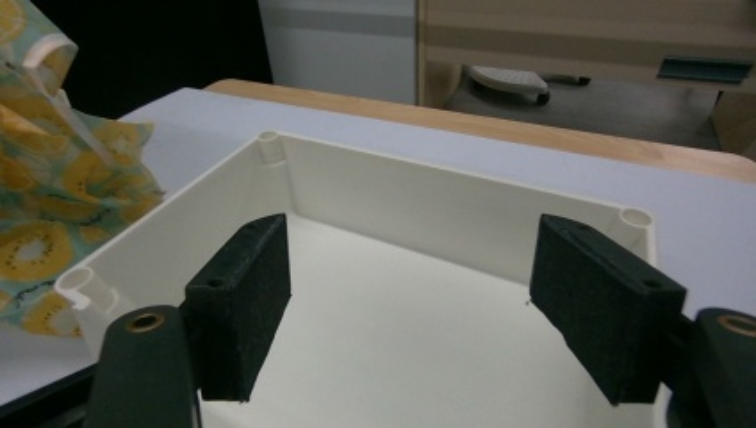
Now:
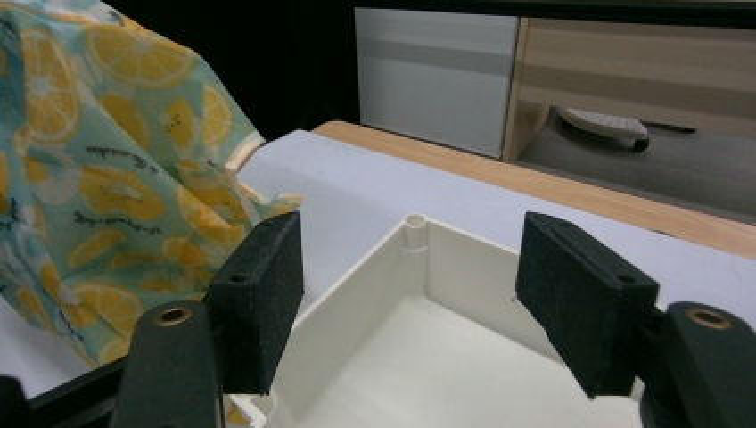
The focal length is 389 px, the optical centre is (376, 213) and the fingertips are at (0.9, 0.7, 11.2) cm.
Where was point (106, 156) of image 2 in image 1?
out of view
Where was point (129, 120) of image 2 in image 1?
out of view
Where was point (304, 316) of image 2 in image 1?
[142, 220]
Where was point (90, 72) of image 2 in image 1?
out of view
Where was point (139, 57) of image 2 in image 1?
out of view
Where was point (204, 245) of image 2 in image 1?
[22, 156]
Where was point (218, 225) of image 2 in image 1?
[29, 130]
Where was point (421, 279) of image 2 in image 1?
[286, 195]
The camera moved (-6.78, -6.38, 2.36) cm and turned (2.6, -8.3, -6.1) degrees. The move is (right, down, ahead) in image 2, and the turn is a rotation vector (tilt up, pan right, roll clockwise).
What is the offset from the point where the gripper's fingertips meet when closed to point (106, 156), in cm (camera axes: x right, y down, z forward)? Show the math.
In image 1: out of view, so can't triangulate
Depth ~ 19.4 cm
Right of the camera ~ -13.7 cm
Down from the camera ~ -2.9 cm
Offset = (right, down, depth) - fingertips = (-13.7, -2.9, 19.4) - (0.9, 0.7, 11.2) = (-14.6, -3.6, 8.2) cm
If I closed now, would that point be between the fingertips? no
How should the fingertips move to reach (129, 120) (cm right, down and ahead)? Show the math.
In image 1: out of view, so can't triangulate
Depth ~ 22.1 cm
Right of the camera ~ -14.2 cm
Down from the camera ~ -5.4 cm
Offset = (right, down, depth) - fingertips = (-14.2, -5.4, 22.1) - (0.9, 0.7, 11.2) = (-15.1, -6.1, 10.9) cm
If I closed now, would that point be between the fingertips? no
